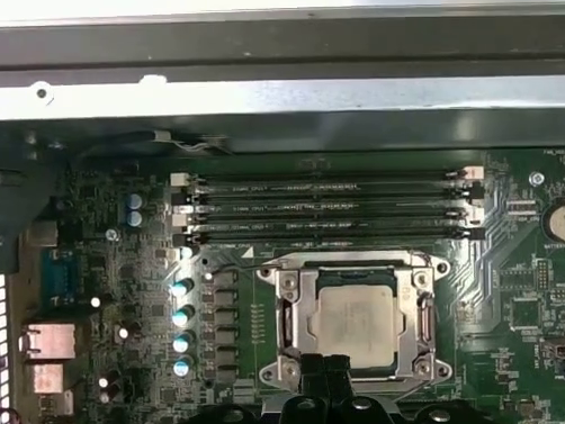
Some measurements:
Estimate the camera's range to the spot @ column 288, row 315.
Roughly 9.3 inches.
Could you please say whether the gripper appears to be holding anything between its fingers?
No, the black gripper fingers at the bottom edge don't appear to be holding anything.
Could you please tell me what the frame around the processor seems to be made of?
Shiny silver metal
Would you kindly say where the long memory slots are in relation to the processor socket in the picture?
The memory slots are just above the processor socket in the picture.
